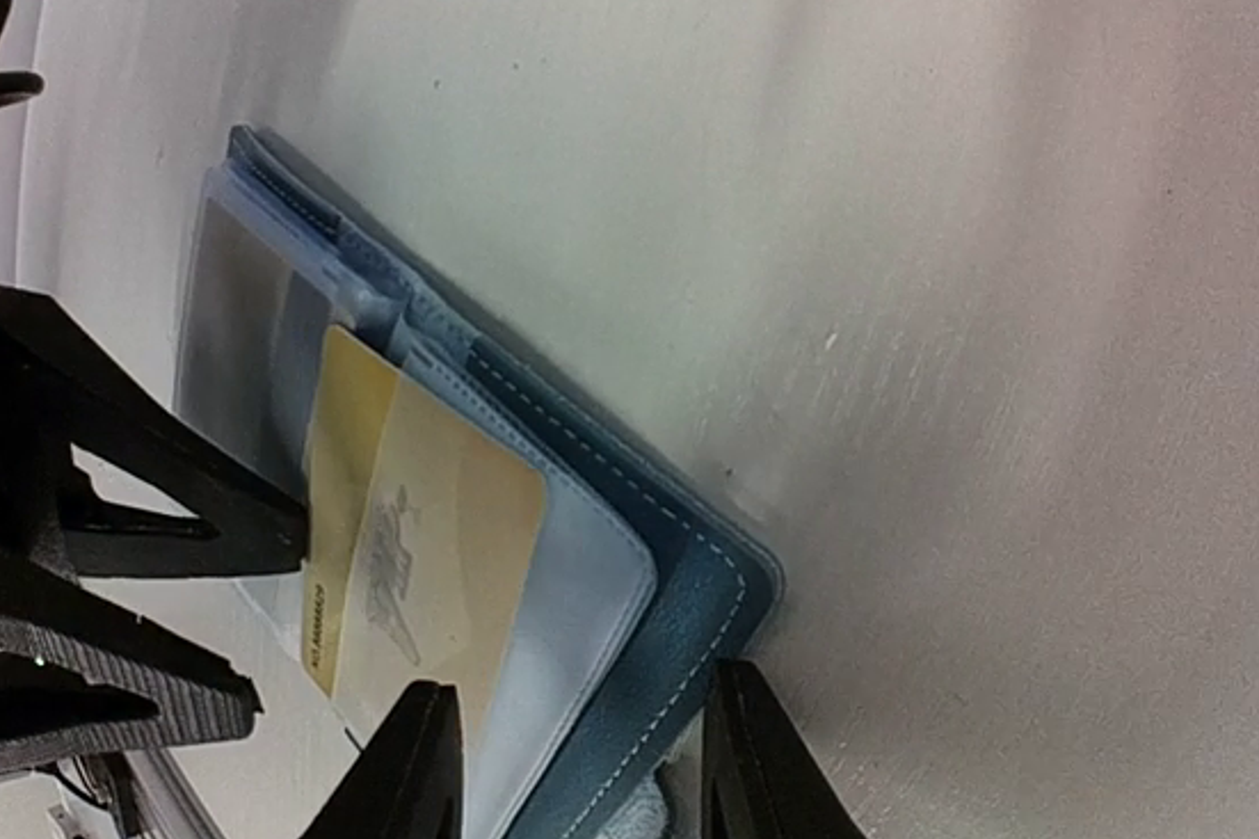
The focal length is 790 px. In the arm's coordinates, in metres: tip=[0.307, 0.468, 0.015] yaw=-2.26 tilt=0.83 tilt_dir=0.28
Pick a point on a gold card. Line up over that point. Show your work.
Gold card: at (423, 508)
Spot straight below the gripper: (600, 692)
Error right in the picture: about -0.035 m
Error up in the picture: about 0.020 m
Picture right, in the arm's axes = (cos(yaw), sin(yaw)) = (cos(-2.26), sin(-2.26)) = (-0.636, -0.772)
Picture up, in the arm's axes = (-sin(yaw), cos(yaw)) = (0.772, -0.636)
Move = error right * picture right + error up * picture up = -0.035 * (-0.636, -0.772) + 0.020 * (0.772, -0.636) = (0.038, 0.014) m
Target = tip + move = (0.307, 0.468) + (0.038, 0.014) = (0.345, 0.482) m
Length of the move = sqrt(0.038^2 + 0.014^2) = 0.040 m
Lined up before the move (within 0.02 m)? 0.040 >= 0.02, so no
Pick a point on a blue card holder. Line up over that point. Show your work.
Blue card holder: at (716, 593)
Spot straight below the gripper: (600, 692)
Error right in the picture: about 0.015 m
Error up in the picture: about 0.016 m
Picture right, in the arm's axes = (cos(yaw), sin(yaw)) = (cos(-2.26), sin(-2.26)) = (-0.636, -0.772)
Picture up, in the arm's axes = (-sin(yaw), cos(yaw)) = (0.772, -0.636)
Move = error right * picture right + error up * picture up = 0.015 * (-0.636, -0.772) + 0.016 * (0.772, -0.636) = (0.003, -0.022) m
Target = tip + move = (0.307, 0.468) + (0.003, -0.022) = (0.310, 0.446) m
Length of the move = sqrt(0.003^2 + (-0.022)^2) = 0.022 m
Lined up before the move (within 0.02 m)? 0.022 >= 0.02, so no
